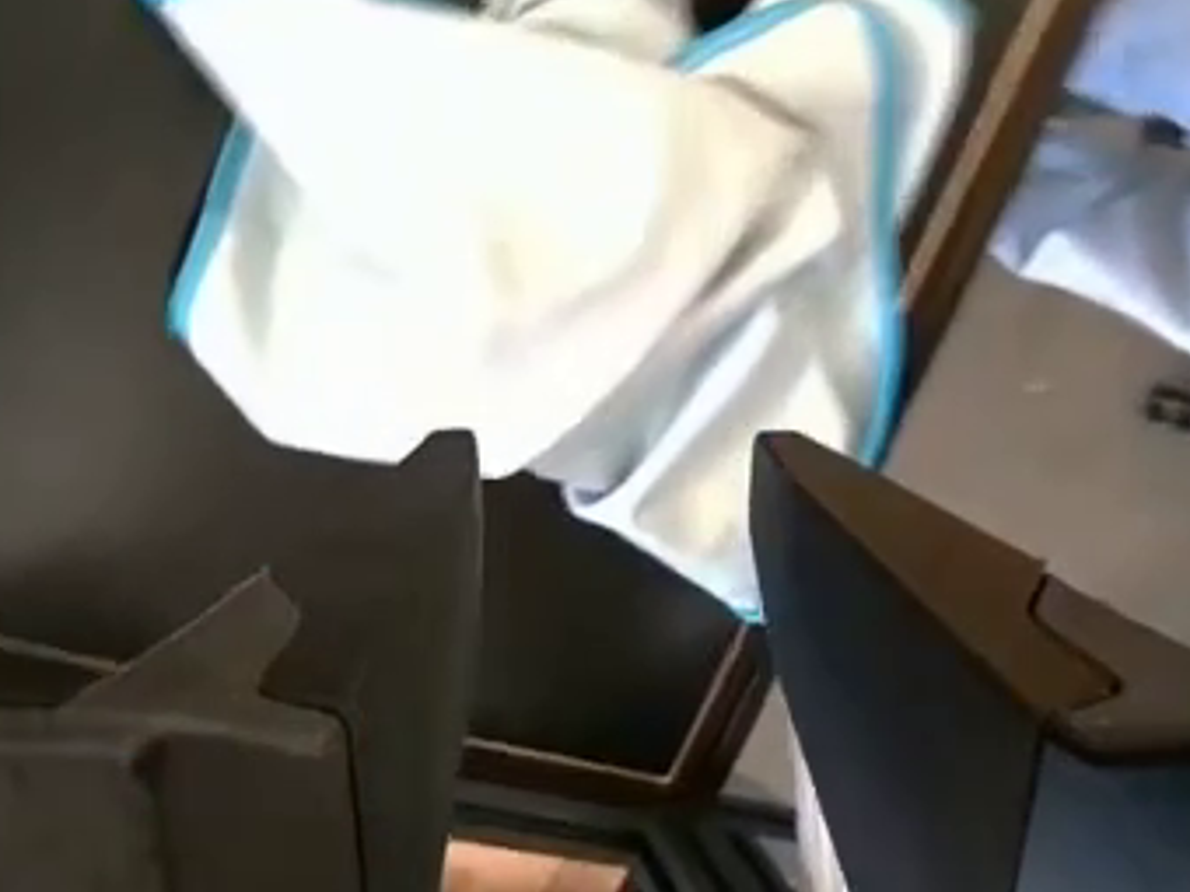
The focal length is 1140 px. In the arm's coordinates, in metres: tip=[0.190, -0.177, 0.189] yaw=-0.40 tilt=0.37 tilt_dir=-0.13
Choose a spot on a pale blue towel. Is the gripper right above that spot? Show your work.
Pale blue towel: pixel (509, 236)
Going straight down, the gripper lands at: (311, 193)
Offset right in the picture ≈ 0.042 m
Offset up in the picture ≈ -0.009 m
Picture right, in the arm's axes = (cos(yaw), sin(yaw)) = (cos(-0.40), sin(-0.40)) = (0.921, -0.389)
Picture up, in the arm's axes = (-sin(yaw), cos(yaw)) = (0.389, 0.921)
Move = offset right × picture right + offset up × picture up = 0.042 × (0.921, -0.389) + (-0.009) × (0.389, 0.921) = (0.035, -0.025) m
Goal = tip + move = (0.190, -0.177) + (0.035, -0.025) = (0.225, -0.202) m
Distance to move = √(0.035² + (-0.025)²) = 0.043 m
Lined up (within 0.02 m)? 0.043 ≥ 0.02, so no
